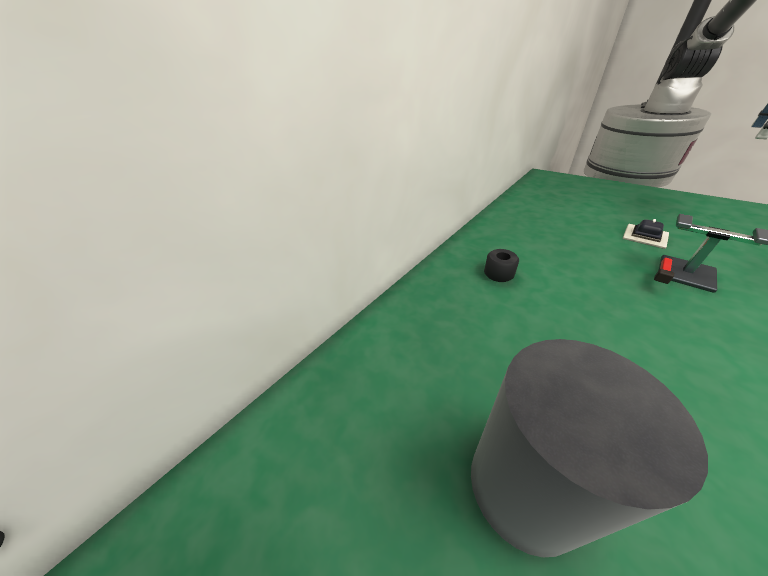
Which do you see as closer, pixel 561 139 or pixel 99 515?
pixel 99 515

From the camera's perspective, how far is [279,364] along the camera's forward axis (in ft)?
1.813

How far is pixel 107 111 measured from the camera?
257 millimetres

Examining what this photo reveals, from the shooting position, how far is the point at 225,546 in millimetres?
378

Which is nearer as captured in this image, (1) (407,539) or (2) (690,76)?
(1) (407,539)

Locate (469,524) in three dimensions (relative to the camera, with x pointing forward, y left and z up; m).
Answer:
(0.379, -0.115, -0.319)

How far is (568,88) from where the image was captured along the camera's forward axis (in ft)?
4.369

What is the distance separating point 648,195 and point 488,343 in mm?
1039

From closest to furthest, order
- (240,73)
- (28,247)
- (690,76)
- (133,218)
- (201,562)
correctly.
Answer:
1. (28,247)
2. (133,218)
3. (240,73)
4. (201,562)
5. (690,76)

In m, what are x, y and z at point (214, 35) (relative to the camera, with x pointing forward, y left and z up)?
(0.293, 0.176, 0.263)

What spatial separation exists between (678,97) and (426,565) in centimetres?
166.8

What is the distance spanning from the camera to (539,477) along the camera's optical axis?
238mm

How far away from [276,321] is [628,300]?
79.5 centimetres

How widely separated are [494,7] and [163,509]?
3.775 feet

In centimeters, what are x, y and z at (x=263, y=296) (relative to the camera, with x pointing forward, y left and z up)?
(46.3, 19.8, -1.4)

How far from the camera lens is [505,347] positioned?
592 mm

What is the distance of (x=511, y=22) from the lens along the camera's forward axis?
0.724m

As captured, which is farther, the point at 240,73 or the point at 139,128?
the point at 240,73

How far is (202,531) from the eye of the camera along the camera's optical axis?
391 mm

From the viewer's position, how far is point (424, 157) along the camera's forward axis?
25.94 inches

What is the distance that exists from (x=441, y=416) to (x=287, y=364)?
314 millimetres

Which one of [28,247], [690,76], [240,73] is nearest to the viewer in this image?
[28,247]

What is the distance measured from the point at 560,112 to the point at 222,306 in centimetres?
171.8
